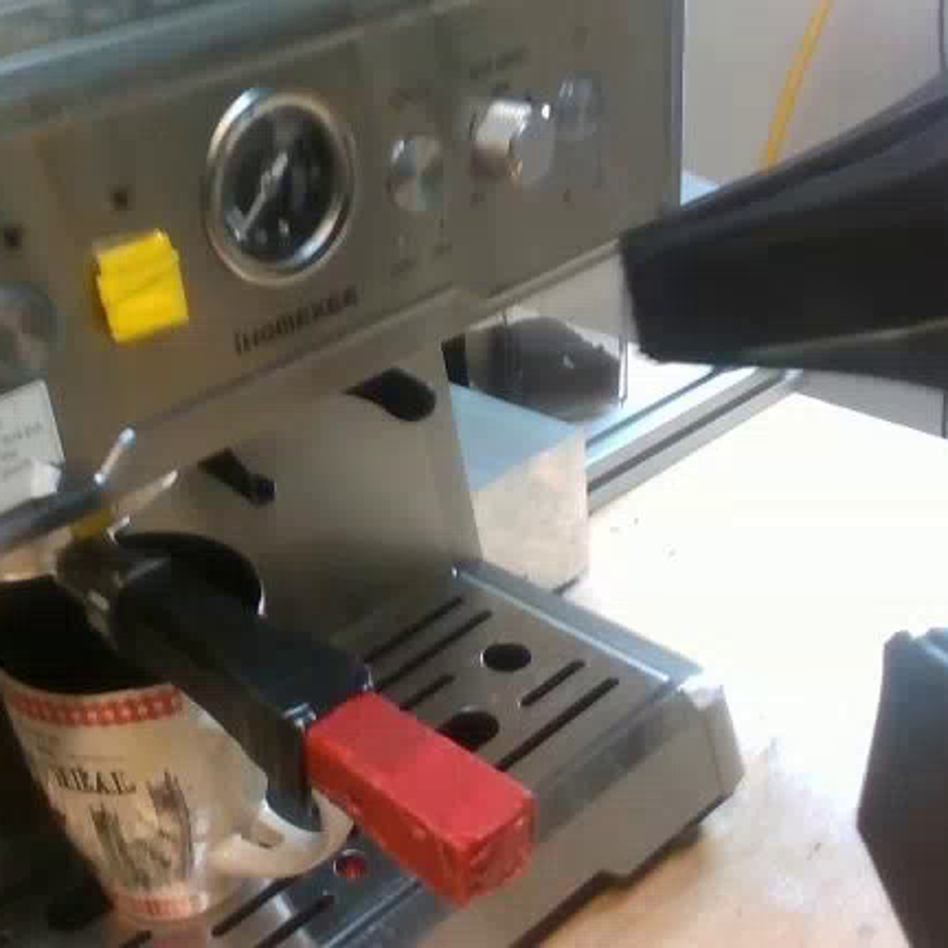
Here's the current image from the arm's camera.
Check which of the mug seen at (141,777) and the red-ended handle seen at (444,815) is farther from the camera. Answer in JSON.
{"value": "mug"}
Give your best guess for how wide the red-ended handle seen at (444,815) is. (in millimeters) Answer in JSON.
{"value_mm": 24}
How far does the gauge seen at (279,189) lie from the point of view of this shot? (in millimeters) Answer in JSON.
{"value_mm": 311}
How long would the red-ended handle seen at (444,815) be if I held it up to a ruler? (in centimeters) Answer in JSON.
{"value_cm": 5}
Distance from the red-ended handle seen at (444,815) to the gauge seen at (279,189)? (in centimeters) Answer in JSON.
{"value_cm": 15}
